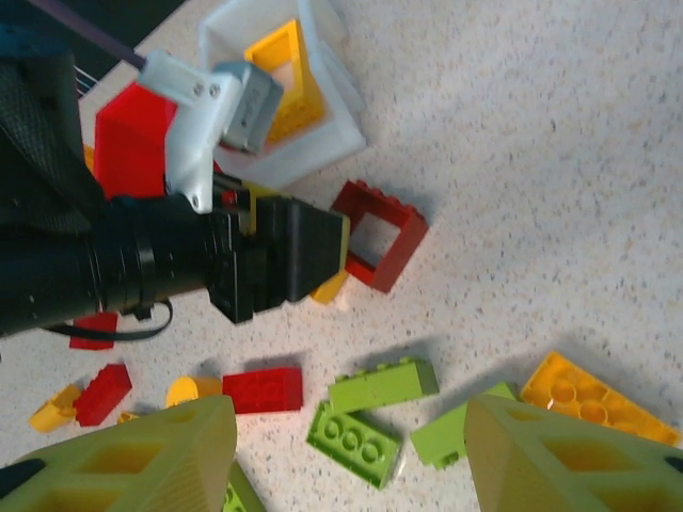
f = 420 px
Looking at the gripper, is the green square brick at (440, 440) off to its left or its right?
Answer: right
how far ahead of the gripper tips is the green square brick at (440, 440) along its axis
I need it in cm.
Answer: 9.5 centimetres
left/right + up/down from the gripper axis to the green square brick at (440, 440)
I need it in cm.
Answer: right: 5.2 centimetres; down: 11.9 centimetres
